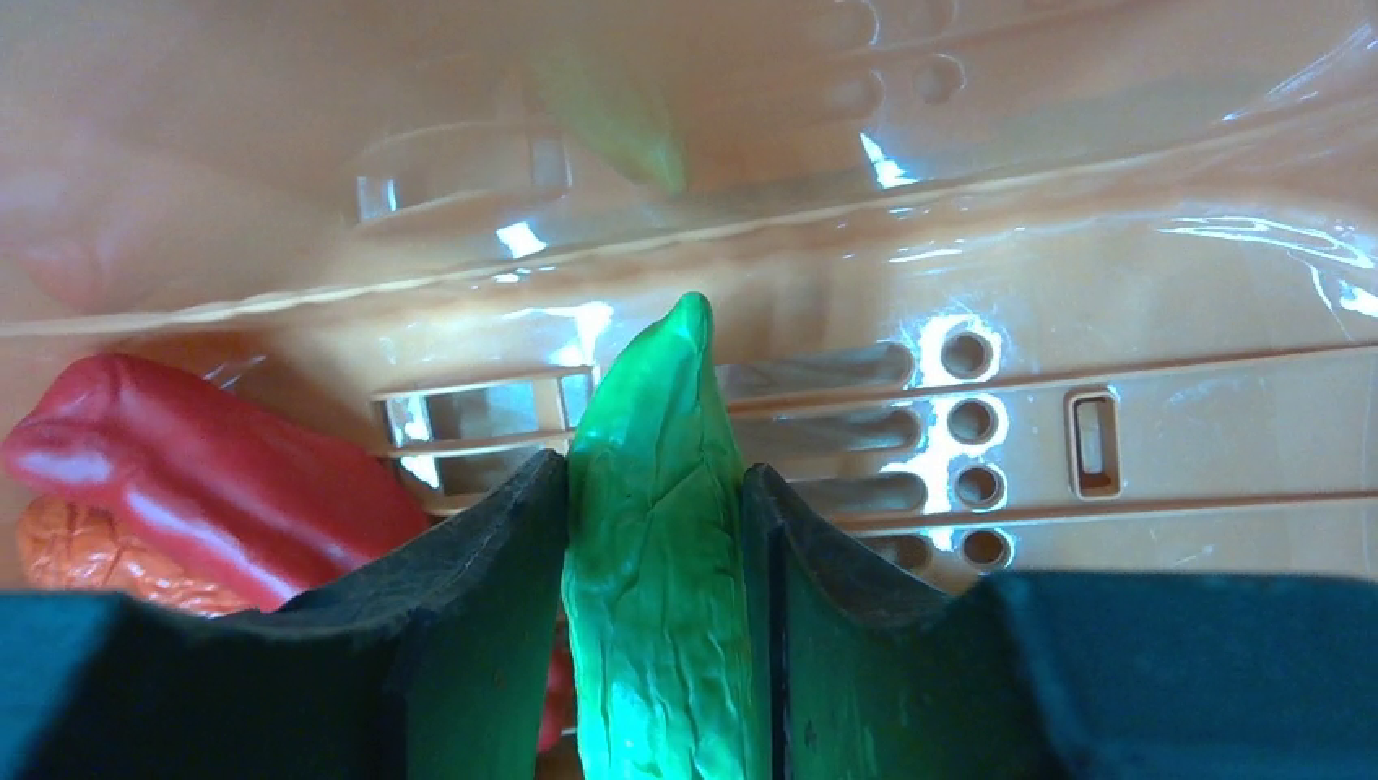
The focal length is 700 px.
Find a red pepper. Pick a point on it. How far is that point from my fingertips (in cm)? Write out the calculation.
Where the fingertips would meet: pixel (654, 470), depth ≈ 14.9 cm
Red pepper: pixel (255, 496), depth ≈ 15.7 cm
Forward = object depth − fingertip depth = 15.7 − 14.9 = 0.8 cm
Right of the fingertips ≈ -9.1 cm
Down from the fingertips ≈ 0.7 cm
Total distance = √(forward² + right² + down²) = √(0.8² + (-9.1)² + 0.7²) = 9.2 cm
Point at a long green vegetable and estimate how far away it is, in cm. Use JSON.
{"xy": [667, 683], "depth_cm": 12.7}
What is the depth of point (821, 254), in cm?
16.3
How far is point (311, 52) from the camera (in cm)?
20.5
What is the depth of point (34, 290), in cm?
23.7
